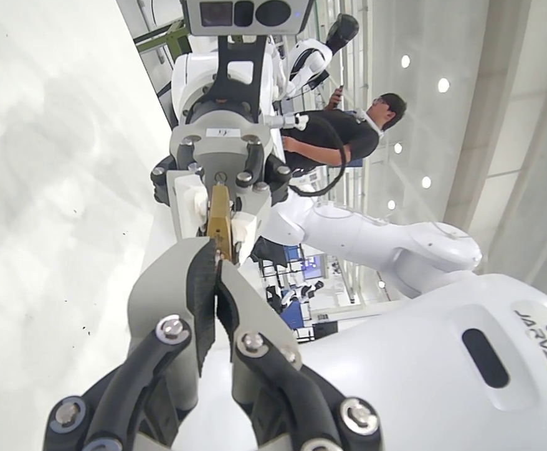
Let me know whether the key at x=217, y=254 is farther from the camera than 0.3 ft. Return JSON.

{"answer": true}

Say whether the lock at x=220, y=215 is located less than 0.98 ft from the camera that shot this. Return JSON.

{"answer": true}

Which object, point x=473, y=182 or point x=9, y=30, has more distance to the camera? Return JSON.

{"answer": "point x=473, y=182"}

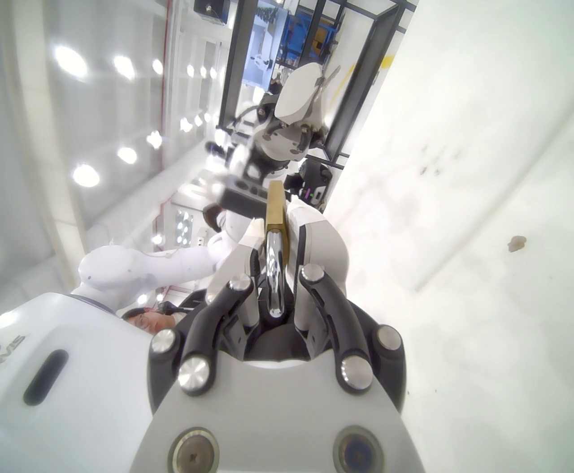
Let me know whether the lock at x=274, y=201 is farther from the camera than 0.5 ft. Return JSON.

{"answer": false}

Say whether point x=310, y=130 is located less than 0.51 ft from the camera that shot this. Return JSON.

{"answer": false}

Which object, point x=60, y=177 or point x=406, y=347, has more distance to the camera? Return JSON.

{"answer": "point x=60, y=177"}

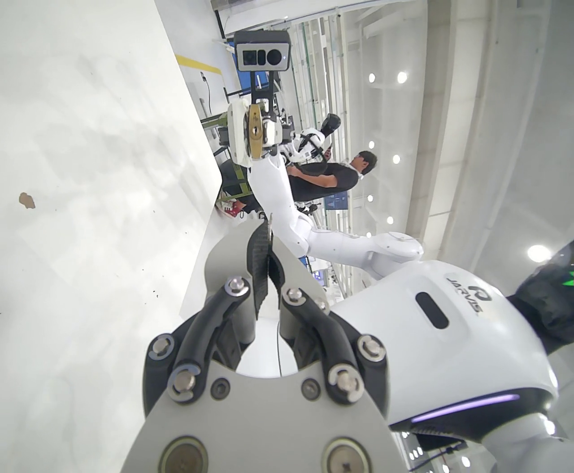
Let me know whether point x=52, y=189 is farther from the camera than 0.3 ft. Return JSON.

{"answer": true}

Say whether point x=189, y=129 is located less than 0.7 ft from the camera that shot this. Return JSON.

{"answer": false}

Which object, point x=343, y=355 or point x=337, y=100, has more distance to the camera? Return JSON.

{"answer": "point x=337, y=100"}

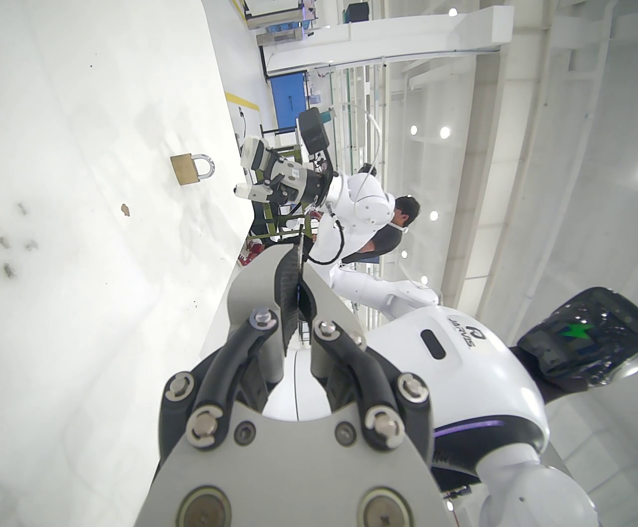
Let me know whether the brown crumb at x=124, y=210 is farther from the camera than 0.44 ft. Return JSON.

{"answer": true}

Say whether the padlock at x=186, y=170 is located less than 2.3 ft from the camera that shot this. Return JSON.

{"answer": true}

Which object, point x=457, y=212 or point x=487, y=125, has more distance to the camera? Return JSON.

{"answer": "point x=457, y=212"}

